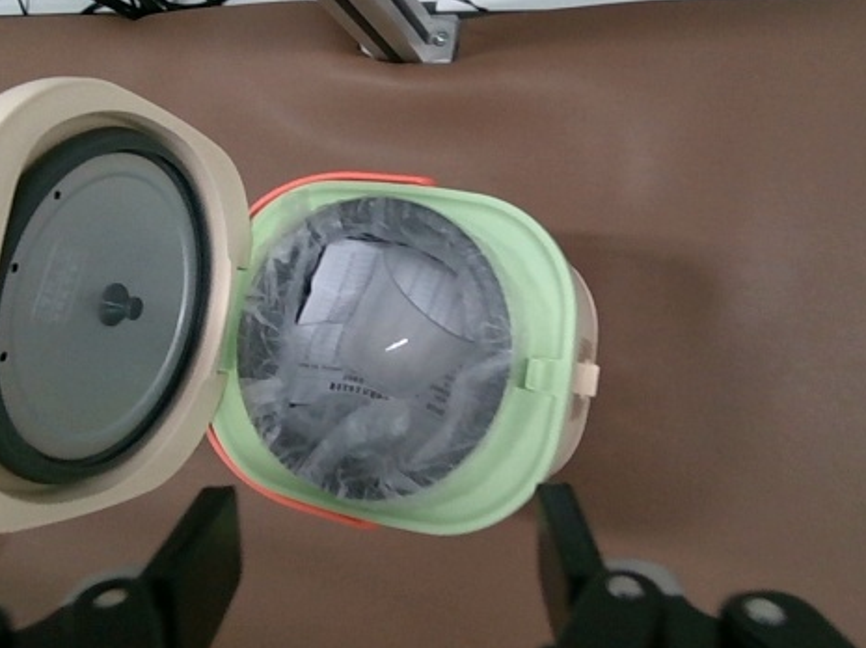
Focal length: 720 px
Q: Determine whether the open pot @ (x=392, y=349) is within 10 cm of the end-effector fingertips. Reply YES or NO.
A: NO.
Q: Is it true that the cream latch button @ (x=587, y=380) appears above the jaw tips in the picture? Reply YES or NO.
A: YES.
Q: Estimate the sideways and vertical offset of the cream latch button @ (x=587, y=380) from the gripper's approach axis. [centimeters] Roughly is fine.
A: 8 cm to the right / 3 cm down.
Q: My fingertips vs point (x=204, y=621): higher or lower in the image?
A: Higher.
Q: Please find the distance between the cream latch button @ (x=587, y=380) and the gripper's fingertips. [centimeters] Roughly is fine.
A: 20 cm.
